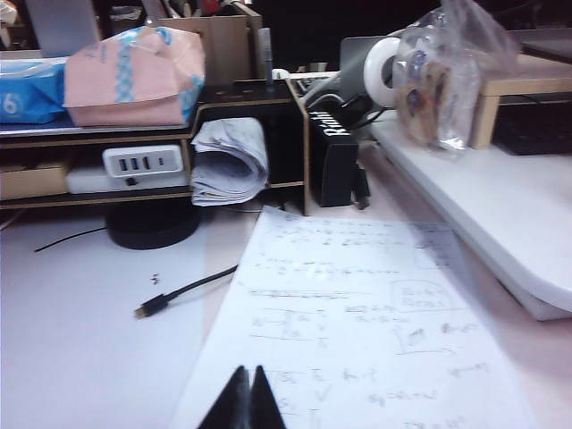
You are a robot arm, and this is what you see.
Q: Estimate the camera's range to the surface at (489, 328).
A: 0.323m.
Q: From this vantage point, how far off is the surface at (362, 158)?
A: Roughly 0.645m.
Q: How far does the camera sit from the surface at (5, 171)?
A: 0.423m from the camera.
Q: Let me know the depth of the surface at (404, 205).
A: Estimated at 0.504m.
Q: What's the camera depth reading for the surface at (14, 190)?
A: Approximately 0.432m.
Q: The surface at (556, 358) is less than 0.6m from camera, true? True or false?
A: true
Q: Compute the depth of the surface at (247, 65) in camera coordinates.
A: Approximately 0.603m.
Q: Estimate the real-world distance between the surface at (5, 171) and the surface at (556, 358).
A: That's roughly 0.526m.
